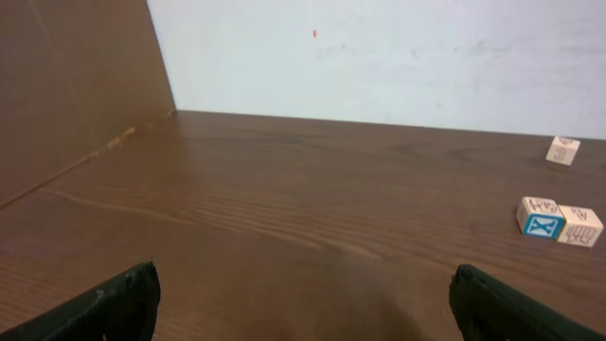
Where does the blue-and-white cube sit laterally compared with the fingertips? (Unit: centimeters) right 24.5 cm
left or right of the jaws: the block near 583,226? right
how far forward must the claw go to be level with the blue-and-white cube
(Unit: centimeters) 19.4 cm
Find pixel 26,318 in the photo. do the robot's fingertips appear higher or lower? higher
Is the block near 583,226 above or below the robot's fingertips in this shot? above
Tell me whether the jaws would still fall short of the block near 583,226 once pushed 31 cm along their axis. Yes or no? no
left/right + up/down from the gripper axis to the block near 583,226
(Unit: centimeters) right 27.7 cm, down 11.0 cm
